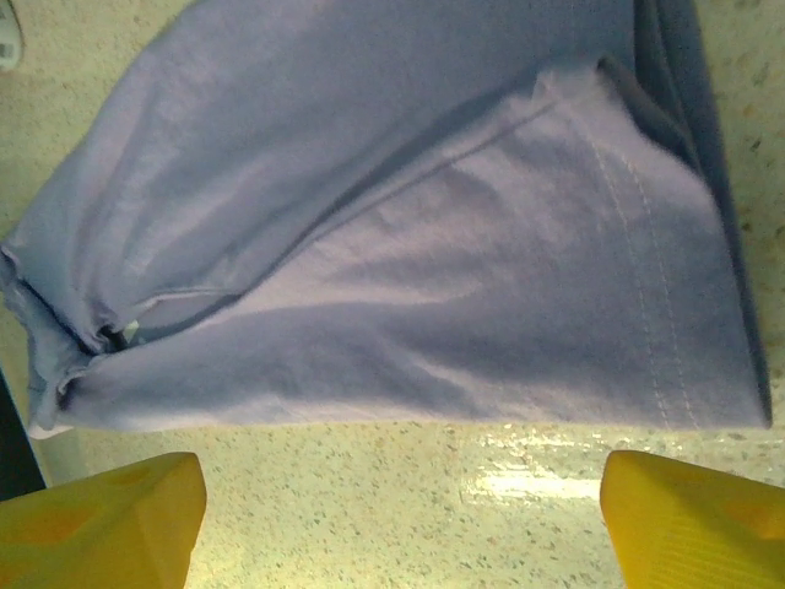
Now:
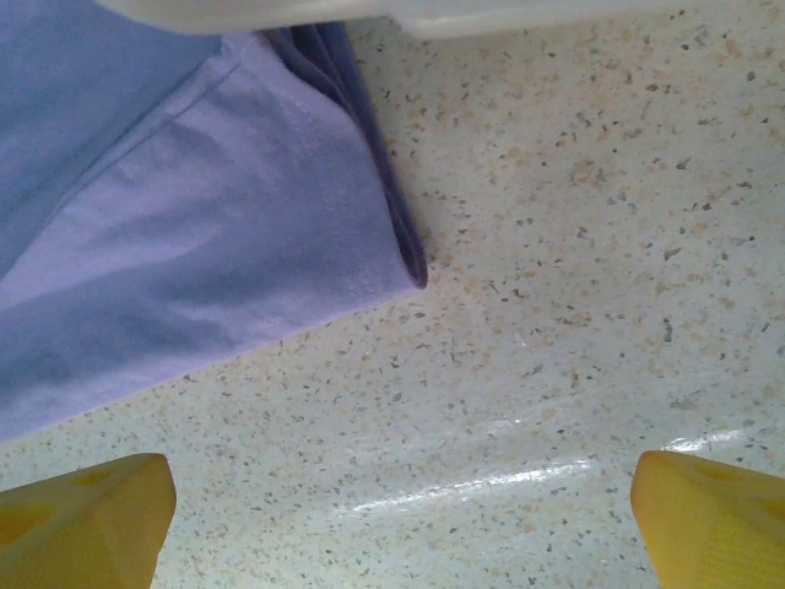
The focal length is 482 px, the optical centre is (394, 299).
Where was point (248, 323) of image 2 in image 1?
[502, 401]
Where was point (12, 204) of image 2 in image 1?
[259, 216]
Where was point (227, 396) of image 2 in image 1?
[452, 450]
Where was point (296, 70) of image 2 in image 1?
[639, 121]
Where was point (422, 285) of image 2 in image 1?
[768, 426]
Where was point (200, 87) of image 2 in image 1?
[491, 130]
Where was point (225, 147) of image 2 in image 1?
[507, 200]
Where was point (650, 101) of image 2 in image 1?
out of view
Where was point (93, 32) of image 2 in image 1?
[357, 45]
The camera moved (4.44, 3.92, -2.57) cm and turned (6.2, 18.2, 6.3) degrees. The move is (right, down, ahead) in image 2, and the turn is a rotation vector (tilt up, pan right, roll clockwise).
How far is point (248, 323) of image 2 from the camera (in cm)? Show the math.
In image 1: (502, 401)
Lens distortion: small
With the camera's turn undone = (502, 401) rotated by (-6.2, -18.2, -6.3) degrees = (361, 450)
Disparity in y = 450 - 323 = 127 px
Pixels from centre = 450 - 299 = 151 px
Depth = (focal length · move down - pixels from centre · move ahead) / disparity = (482 · 3.92 - 151 · (-2.57)) / 127 = (1889.44 - (-388.07)) / 127 = 2277.51 / 127 = 17.9 cm
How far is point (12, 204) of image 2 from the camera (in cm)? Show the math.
In image 1: (259, 216)
Lens distortion: small
With the camera's turn undone = (259, 216) rotated by (-6.2, -18.2, -6.3) degrees = (67, 287)
Disparity in y = 287 - 204 = 83 px
Pixels from centre = 287 - 299 = -12 px
Depth = (focal length · move down - pixels from centre · move ahead) / disparity = (482 · 3.92 - (-12) · (-2.57)) / 83 = (1889.44 - 30.84) / 83 = 1858.6 / 83 = 22.4 cm
